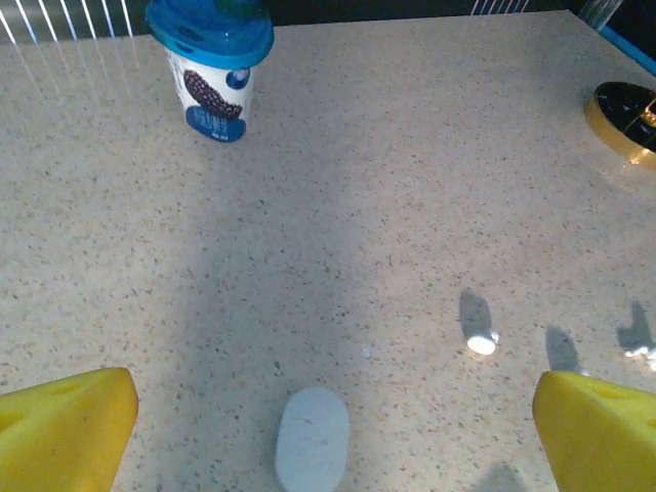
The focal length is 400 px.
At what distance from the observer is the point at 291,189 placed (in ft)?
1.18

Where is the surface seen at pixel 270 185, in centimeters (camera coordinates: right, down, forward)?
(-5.2, -5.4, 35.8)

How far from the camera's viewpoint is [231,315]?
11.21 inches

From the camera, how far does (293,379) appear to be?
0.877 feet

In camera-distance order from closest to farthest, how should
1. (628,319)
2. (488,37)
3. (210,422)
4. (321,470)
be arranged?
(321,470) < (210,422) < (628,319) < (488,37)

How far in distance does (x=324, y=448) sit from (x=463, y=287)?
0.18m

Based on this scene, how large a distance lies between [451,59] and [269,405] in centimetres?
49.7

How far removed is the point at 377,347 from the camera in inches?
11.43

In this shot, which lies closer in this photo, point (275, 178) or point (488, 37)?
point (275, 178)

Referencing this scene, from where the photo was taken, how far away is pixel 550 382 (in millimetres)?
85

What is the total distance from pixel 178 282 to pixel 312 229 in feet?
0.38

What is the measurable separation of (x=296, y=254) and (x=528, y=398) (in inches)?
8.00

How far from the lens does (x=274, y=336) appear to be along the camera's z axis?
0.28 metres

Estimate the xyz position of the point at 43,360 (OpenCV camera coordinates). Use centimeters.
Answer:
(-17.8, 7.2, 24.6)

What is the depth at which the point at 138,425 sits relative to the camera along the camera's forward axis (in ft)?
0.78

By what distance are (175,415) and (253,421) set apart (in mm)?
48

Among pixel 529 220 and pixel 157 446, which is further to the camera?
pixel 529 220

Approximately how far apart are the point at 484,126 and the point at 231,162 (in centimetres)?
29.6

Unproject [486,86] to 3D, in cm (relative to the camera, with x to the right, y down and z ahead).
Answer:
(20.6, -20.7, 51.6)

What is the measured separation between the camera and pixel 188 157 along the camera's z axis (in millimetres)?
359

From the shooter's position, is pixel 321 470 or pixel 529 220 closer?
pixel 321 470

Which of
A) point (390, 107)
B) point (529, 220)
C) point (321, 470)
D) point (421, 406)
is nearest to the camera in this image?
point (321, 470)

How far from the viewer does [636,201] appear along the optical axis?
0.44 metres
